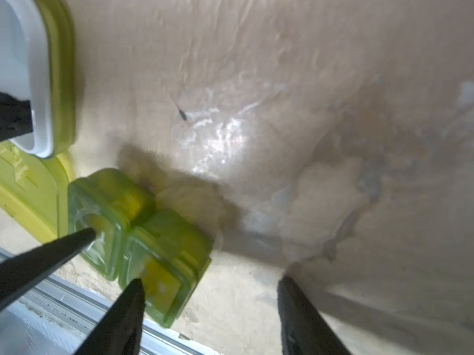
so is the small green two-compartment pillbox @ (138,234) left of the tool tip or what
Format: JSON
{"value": true}
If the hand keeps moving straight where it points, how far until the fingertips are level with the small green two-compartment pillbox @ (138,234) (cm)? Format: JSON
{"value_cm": 0.8}
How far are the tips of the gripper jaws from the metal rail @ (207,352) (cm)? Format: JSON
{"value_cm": 8.1}
